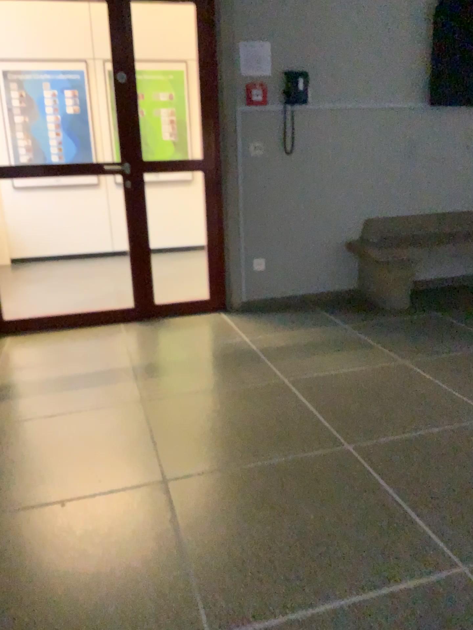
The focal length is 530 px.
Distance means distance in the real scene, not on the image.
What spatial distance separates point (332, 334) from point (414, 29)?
2.31 meters

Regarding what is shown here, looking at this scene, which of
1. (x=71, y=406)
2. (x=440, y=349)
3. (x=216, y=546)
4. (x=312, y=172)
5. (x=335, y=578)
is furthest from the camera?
(x=312, y=172)

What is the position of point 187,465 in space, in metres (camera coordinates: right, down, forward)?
(-0.18, 0.58, 1.96)

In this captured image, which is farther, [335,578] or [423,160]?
[423,160]

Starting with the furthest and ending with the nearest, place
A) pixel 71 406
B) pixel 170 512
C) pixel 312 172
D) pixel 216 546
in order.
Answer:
pixel 312 172, pixel 71 406, pixel 170 512, pixel 216 546

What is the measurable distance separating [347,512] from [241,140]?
2.70 meters

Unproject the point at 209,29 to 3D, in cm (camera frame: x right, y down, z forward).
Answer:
(-17, -183, 348)

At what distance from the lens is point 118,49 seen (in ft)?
11.1

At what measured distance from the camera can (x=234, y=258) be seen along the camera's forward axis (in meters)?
3.89

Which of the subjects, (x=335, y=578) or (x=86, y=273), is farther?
(x=86, y=273)

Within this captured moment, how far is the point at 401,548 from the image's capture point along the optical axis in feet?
5.01

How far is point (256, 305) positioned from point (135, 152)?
54.3 inches

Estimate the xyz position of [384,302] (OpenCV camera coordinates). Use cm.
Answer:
(107, -4, 380)

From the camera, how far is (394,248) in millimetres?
3686

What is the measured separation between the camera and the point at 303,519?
5.45 feet

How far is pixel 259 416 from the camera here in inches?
91.3

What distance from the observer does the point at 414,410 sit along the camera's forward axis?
232 cm

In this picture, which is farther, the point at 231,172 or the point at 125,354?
the point at 231,172

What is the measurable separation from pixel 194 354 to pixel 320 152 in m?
1.82

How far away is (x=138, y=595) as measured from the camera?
138cm

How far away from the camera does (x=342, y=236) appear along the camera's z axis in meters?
4.07

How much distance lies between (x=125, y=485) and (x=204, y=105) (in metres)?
2.67

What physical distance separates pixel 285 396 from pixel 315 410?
0.63ft
